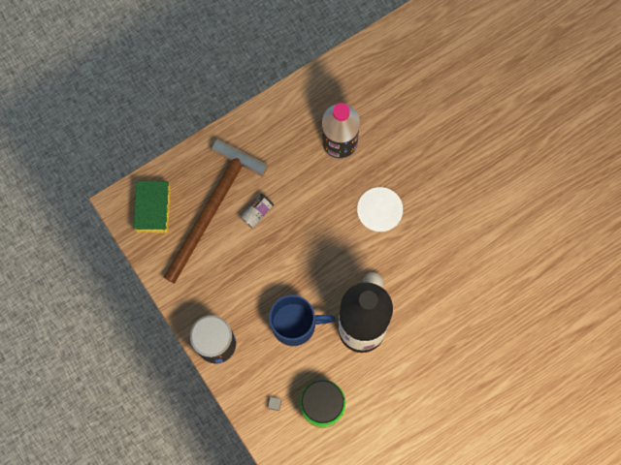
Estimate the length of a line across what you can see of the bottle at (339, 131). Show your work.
Physical size ≈ 6.5 cm
Edge pixels: (322, 131), (358, 131)
Apparent size = 358 - 322 = 36 px
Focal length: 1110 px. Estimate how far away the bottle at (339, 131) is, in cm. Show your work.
Depth = focal length * physical size / apparent size = 1110 * 6.5 / 36 = 200.4 cm
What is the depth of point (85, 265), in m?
2.81
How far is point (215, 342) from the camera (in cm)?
195.9
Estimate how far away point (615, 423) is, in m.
2.03
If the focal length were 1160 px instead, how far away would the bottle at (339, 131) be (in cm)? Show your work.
Depth = focal length * physical size / apparent size = 1160 * 6.5 / 36 = 209.4 cm
